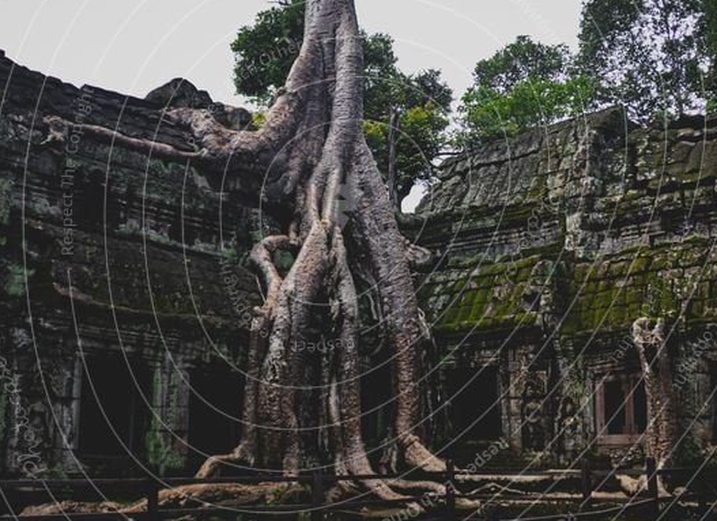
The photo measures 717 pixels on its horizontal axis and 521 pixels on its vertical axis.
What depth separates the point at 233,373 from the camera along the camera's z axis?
11.4 meters

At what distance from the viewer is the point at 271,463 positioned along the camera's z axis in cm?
998

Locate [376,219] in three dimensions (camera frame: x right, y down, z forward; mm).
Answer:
(255, -592, 12535)

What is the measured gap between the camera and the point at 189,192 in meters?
12.7

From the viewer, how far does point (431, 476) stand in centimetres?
1043

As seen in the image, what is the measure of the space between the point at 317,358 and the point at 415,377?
1.32m

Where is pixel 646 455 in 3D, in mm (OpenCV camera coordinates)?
(3650, 2461, 11081)

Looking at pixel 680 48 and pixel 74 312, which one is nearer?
pixel 74 312

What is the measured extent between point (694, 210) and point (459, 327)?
4024mm

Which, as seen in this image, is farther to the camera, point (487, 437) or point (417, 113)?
point (417, 113)

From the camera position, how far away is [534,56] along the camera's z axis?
36177 millimetres

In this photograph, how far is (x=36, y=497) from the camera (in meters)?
8.64

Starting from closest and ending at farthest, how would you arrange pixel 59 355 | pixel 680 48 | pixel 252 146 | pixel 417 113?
pixel 59 355 → pixel 252 146 → pixel 680 48 → pixel 417 113

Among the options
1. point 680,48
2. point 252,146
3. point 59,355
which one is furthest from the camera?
point 680,48

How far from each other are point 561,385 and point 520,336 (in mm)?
981

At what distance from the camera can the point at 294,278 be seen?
1096 centimetres

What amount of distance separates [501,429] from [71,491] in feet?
22.1

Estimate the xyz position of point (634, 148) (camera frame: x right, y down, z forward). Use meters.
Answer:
(4.72, -1.91, 14.87)

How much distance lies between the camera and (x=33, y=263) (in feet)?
33.0

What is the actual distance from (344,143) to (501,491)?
5.56 metres

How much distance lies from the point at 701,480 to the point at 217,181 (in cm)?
770

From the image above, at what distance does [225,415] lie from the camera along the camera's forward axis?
1104cm

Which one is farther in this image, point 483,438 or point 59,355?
point 483,438
